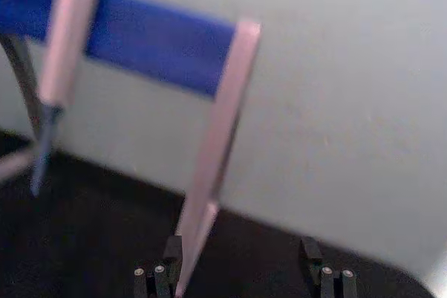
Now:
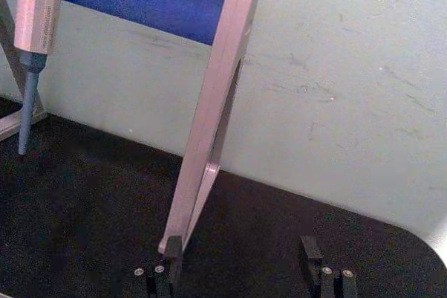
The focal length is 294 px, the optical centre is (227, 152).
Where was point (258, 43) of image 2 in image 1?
[255, 92]
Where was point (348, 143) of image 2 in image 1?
[341, 184]
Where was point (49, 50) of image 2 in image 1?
[69, 102]
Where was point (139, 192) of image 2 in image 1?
[142, 230]
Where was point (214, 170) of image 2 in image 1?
[215, 207]
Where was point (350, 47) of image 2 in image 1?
[339, 97]
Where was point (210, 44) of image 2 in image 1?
[213, 99]
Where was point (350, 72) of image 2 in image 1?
[340, 119]
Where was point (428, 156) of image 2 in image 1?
[417, 196]
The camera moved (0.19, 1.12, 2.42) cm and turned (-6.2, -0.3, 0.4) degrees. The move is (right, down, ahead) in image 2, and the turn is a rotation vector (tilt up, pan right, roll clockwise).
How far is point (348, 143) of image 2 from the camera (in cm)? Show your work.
Same point in image 1: (341, 184)
Lens distortion: small
With the camera's turn undone = (341, 184) rotated by (6.2, 0.3, -0.4) degrees = (342, 151)
Shift in y = 151 - 143 = 8 px, too small to triangulate
Estimated depth ≈ 39.8 cm
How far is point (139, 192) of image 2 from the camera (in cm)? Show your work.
Same point in image 1: (142, 230)
Lens distortion: small
With the camera's turn undone = (142, 230) rotated by (6.2, 0.3, -0.4) degrees = (146, 197)
Shift in x = 146 - 139 = 7 px, too small to triangulate
Estimated depth ≈ 36.9 cm
